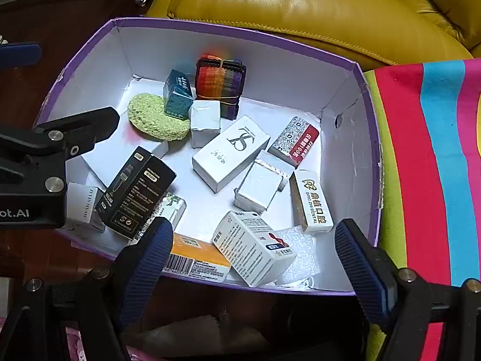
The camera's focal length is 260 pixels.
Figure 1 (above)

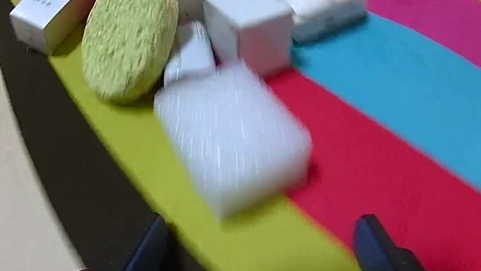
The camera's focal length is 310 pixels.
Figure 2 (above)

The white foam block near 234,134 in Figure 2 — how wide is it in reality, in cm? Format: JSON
{"answer_cm": 4.8}
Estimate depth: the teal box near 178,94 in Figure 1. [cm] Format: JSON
{"answer_cm": 26.4}
